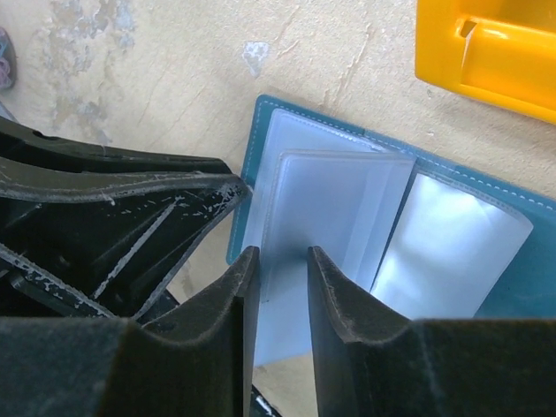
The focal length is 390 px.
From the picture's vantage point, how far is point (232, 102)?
0.21m

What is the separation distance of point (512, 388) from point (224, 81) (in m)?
0.21

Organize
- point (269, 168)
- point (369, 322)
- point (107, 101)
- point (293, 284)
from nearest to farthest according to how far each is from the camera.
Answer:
point (369, 322), point (293, 284), point (269, 168), point (107, 101)

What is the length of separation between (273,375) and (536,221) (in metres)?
0.17

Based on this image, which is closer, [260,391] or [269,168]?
[269,168]

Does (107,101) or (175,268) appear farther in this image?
(107,101)

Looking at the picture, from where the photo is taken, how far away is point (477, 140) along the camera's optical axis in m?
0.15

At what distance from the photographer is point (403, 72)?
157mm

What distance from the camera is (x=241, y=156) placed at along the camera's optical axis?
21.6 centimetres

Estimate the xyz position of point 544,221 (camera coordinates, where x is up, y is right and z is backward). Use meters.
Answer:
(-0.005, 0.100, -0.139)

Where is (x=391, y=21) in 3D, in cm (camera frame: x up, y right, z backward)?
(7.6, 4.6, -15.6)

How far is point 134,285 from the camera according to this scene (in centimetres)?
16.3

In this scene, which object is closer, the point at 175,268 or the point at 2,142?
the point at 2,142

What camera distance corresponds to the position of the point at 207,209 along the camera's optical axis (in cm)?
17.0

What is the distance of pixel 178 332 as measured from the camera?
7.0 centimetres

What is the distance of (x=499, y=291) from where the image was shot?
154 mm

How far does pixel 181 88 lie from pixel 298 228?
135 millimetres

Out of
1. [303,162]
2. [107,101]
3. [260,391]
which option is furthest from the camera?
[107,101]

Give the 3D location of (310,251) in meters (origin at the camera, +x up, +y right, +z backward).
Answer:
(-0.016, 0.012, -0.142)

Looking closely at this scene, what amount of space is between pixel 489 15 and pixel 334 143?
0.261 feet

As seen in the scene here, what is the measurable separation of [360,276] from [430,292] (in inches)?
1.23

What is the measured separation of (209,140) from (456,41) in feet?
0.50

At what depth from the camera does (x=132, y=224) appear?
0.15 m
